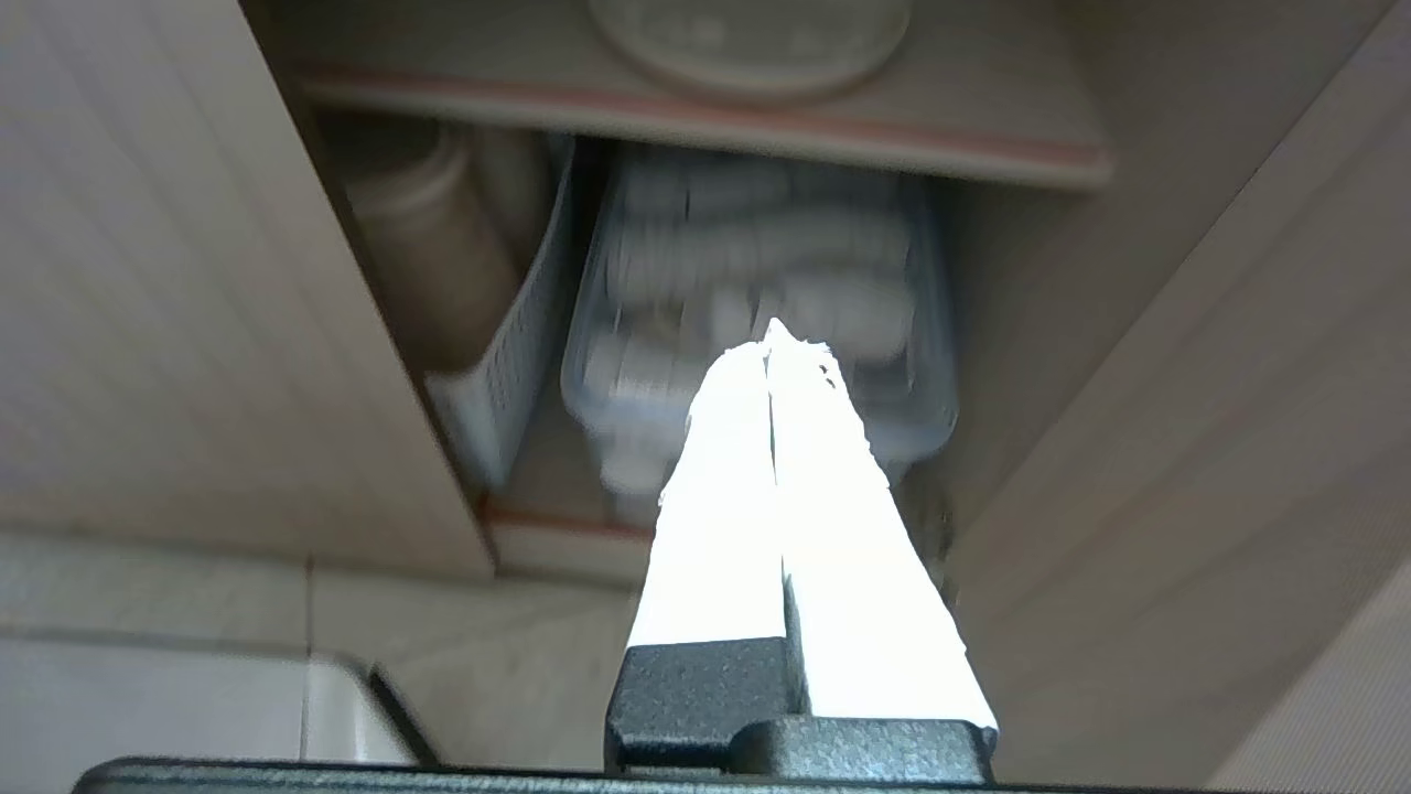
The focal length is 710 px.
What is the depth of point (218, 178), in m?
0.316
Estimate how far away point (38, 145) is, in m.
0.310
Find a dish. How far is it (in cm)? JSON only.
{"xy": [751, 39], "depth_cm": 44.8}
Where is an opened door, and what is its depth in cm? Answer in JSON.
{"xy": [1213, 442], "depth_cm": 30.4}
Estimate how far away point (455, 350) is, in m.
0.601
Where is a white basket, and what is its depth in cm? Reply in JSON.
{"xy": [496, 364], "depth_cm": 59.4}
